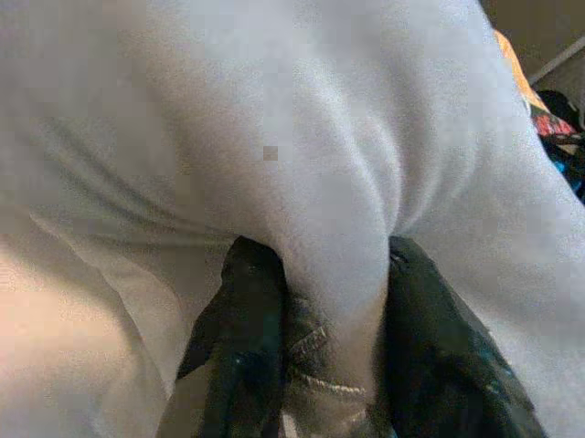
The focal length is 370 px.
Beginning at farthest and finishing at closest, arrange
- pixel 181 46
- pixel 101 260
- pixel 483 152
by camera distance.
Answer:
1. pixel 101 260
2. pixel 483 152
3. pixel 181 46

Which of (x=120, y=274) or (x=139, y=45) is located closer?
(x=139, y=45)

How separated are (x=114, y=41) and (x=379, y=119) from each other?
0.051m

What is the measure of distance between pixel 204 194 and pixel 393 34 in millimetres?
49

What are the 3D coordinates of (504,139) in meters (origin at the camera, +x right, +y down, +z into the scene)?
(0.050, -0.020, 0.088)

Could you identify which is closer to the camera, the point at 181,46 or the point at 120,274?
the point at 181,46

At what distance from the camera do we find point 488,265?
0.095 meters

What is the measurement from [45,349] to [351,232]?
133 mm

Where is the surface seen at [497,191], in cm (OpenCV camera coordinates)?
(4.9, -0.7, 9.0)

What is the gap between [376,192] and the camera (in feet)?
0.236

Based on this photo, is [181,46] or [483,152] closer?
[181,46]

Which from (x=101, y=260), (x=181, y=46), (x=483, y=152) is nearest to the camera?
(x=181, y=46)

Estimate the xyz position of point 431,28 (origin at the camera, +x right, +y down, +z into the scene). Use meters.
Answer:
(0.028, -0.039, 0.075)

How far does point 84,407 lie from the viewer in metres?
0.138

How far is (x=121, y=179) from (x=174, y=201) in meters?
0.013

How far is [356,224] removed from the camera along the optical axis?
6.7cm

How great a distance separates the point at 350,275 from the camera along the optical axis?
0.066 metres

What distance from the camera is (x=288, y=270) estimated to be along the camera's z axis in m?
0.067

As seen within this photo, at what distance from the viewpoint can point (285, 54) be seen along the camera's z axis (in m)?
0.065

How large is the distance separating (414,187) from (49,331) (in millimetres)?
139

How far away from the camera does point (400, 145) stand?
7.8 cm

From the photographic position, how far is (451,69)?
7.8 centimetres
